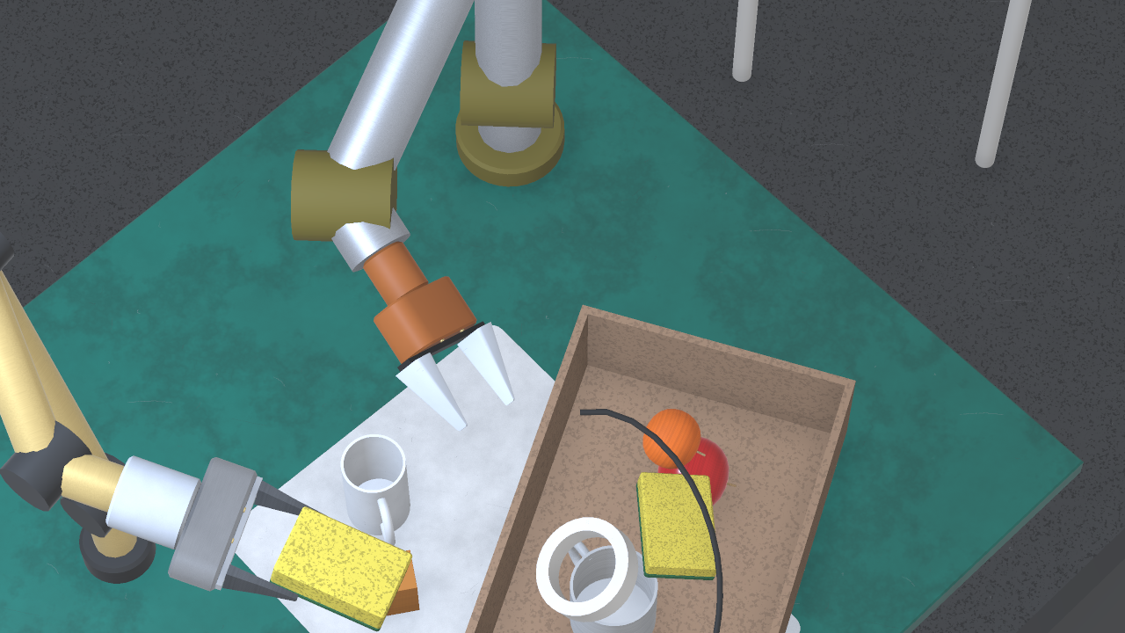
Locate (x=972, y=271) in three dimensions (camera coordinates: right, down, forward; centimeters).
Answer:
(58.5, -6.5, 445.2)

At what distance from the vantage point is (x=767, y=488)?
3334 millimetres

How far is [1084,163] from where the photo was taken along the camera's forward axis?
4.537 meters

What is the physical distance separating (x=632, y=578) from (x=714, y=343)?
285 millimetres

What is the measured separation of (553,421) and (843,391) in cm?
30.6

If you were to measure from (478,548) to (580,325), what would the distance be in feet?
0.851

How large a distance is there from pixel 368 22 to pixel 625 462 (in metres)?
1.480

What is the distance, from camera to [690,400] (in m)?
3.385

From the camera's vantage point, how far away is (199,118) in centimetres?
457.5

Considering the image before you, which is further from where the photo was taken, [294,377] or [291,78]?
[291,78]

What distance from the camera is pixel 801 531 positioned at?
3182 millimetres

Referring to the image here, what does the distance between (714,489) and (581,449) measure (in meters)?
0.169

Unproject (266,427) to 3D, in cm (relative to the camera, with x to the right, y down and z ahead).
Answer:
(-32.0, 12.0, 337.3)

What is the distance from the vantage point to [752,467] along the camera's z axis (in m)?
3.346

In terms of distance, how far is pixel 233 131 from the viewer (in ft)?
14.976

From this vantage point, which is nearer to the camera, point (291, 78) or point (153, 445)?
point (153, 445)

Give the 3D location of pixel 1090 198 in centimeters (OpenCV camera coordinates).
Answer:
(76.3, -17.1, 450.9)

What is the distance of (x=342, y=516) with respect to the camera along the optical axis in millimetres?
3322

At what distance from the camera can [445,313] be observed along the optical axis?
10.470 feet

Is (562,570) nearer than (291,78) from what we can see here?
Yes

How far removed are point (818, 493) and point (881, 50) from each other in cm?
155.5
